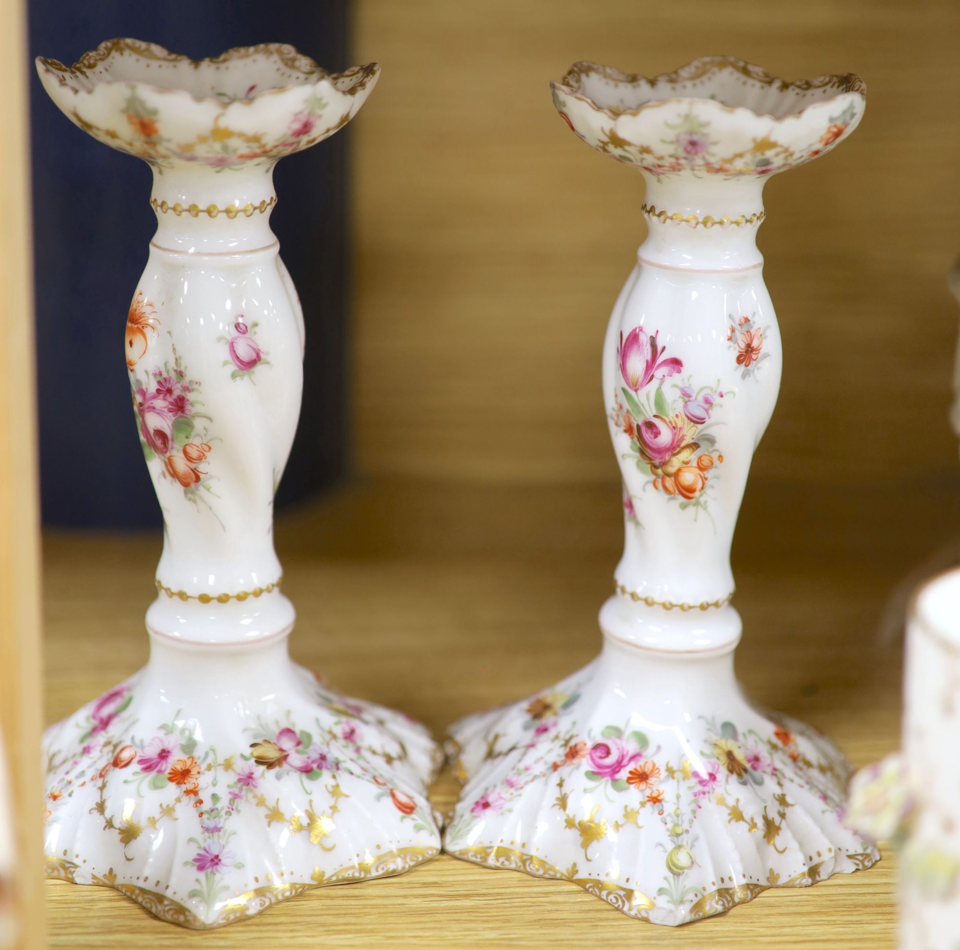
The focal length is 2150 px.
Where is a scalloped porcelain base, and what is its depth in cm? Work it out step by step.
Pixel: (651, 791)
Edge pixels: (459, 768), (877, 852)
Size in pixels = √((877 − 459)² + (852 − 768)²) = 426 px
Real size ≈ 9.8 cm
Distance from the camera = focal length × real size ÷ size in pixels = 2150 × 9.8 ÷ 426 = 49.5 cm
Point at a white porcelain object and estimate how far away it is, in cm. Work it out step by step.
Pixel: (219, 449)
Edge pixels: (205, 59), (232, 919)
Size in pixels = √((232 − 205)² + (919 − 59)²) = 860 px
Real size ≈ 19.3 cm
Distance from the camera = focal length × real size ÷ size in pixels = 2150 × 19.3 ÷ 860 = 48.2 cm
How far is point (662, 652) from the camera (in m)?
0.49
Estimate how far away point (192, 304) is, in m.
0.47
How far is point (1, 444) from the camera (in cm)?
37.6
